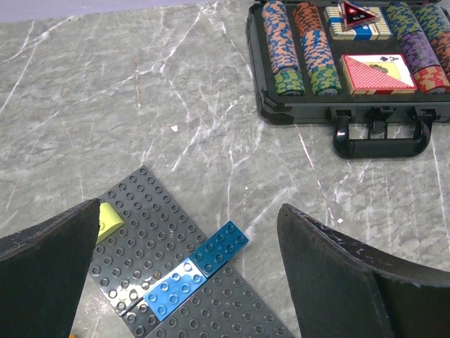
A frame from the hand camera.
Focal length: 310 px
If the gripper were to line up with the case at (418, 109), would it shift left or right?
Right
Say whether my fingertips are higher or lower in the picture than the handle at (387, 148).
Lower
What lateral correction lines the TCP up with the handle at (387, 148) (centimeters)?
Right: 26.4 centimeters
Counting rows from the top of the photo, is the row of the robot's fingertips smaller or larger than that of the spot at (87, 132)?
Larger
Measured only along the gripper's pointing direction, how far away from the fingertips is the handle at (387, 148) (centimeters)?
Roughly 21.3 centimeters
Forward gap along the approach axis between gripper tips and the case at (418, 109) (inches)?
Roughly 10.0 inches
